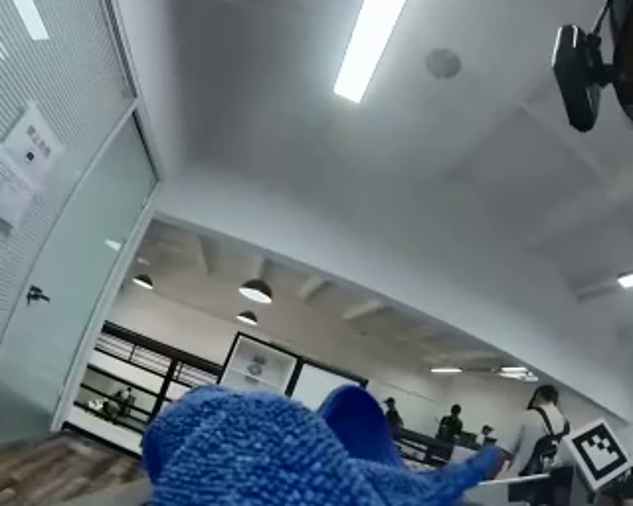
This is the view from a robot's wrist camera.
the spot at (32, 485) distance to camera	79 cm
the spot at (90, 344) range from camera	185 cm
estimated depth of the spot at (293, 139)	322 cm
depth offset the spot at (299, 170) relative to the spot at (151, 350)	97 cm
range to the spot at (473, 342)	325 cm
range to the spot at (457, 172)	334 cm
